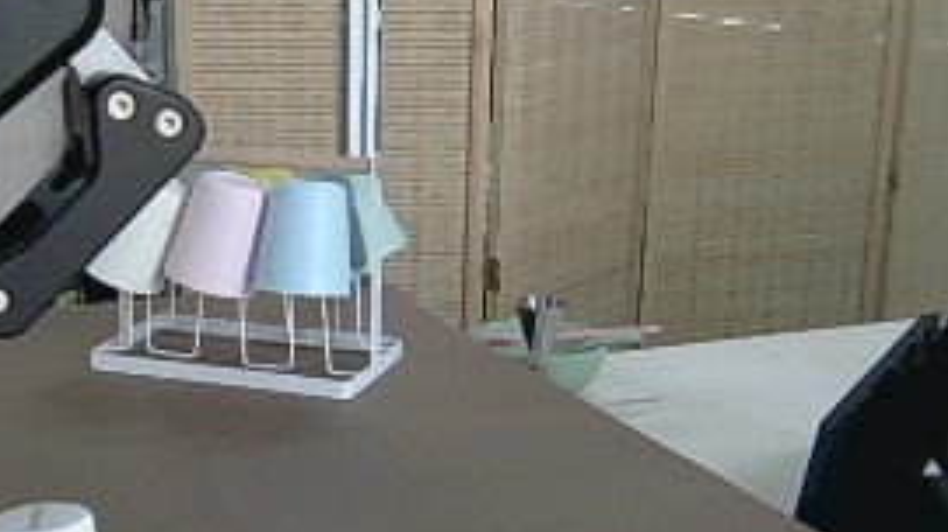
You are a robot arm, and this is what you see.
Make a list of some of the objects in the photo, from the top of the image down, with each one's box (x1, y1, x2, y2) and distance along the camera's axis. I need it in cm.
- white cup rack: [91, 161, 402, 399], 134.6 cm
- pastel cup: [164, 168, 266, 301], 123.0 cm
- pastel cup: [339, 172, 406, 273], 128.9 cm
- pastel cup: [252, 178, 353, 298], 120.6 cm

